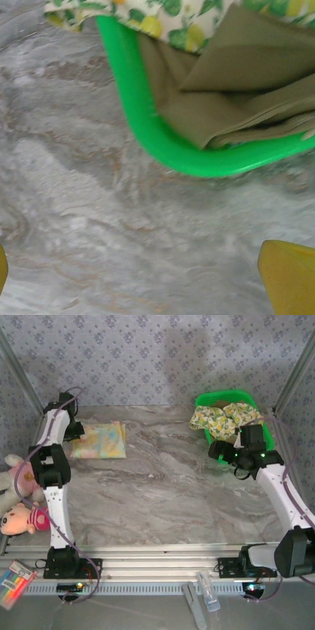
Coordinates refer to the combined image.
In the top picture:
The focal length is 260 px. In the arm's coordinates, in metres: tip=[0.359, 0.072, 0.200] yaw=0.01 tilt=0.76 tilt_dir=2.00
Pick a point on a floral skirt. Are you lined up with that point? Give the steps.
Floral skirt: pixel (182, 16)
Spot straight below the gripper: (198, 231)
Offset right in the image ≈ 0.011 m (as if seen from straight overhead; perspective puts the point's pixel left of the landing spot)
Offset up in the image ≈ 0.194 m
Image right, in the arm's axes = (cos(yaw), sin(yaw)) = (cos(0.01), sin(0.01)) = (1.000, 0.010)
Image up, in the arm's axes = (-sin(yaw), cos(yaw)) = (-0.010, 1.000)
Move = offset right × image right + offset up × image up = 0.011 × (1.000, 0.010) + 0.194 × (-0.010, 1.000) = (0.009, 0.194) m
Target = tip + move = (0.359, 0.072) + (0.009, 0.194) = (0.368, 0.266) m
Distance to move = √(0.009² + 0.194²) = 0.194 m
Lined up (within 0.02 m)? 0.194 ≥ 0.02, so no
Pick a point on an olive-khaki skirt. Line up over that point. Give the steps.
Olive-khaki skirt: pixel (247, 86)
Spot straight below the gripper: (198, 231)
Offset right in the image ≈ 0.057 m
Offset up in the image ≈ 0.115 m
Image right, in the arm's axes = (cos(yaw), sin(yaw)) = (cos(0.01), sin(0.01)) = (1.000, 0.010)
Image up, in the arm's axes = (-sin(yaw), cos(yaw)) = (-0.010, 1.000)
Move = offset right × image right + offset up × image up = 0.057 × (1.000, 0.010) + 0.115 × (-0.010, 1.000) = (0.056, 0.116) m
Target = tip + move = (0.359, 0.072) + (0.056, 0.116) = (0.415, 0.188) m
Distance to move = √(0.056² + 0.116²) = 0.129 m
Lined up before the move (within 0.02 m)? 0.129 ≥ 0.02, so no
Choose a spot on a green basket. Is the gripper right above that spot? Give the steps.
Green basket: pixel (136, 111)
Spot straight below the gripper: (198, 231)
Offset right in the image ≈ -0.027 m
Offset up in the image ≈ 0.094 m
Image right, in the arm's axes = (cos(yaw), sin(yaw)) = (cos(0.01), sin(0.01)) = (1.000, 0.010)
Image up, in the arm's axes = (-sin(yaw), cos(yaw)) = (-0.010, 1.000)
Move = offset right × image right + offset up × image up = -0.027 × (1.000, 0.010) + 0.094 × (-0.010, 1.000) = (-0.028, 0.094) m
Target = tip + move = (0.359, 0.072) + (-0.028, 0.094) = (0.331, 0.166) m
Distance to move = √((-0.028)² + 0.094²) = 0.098 m
Lined up (within 0.02 m)? 0.098 ≥ 0.02, so no
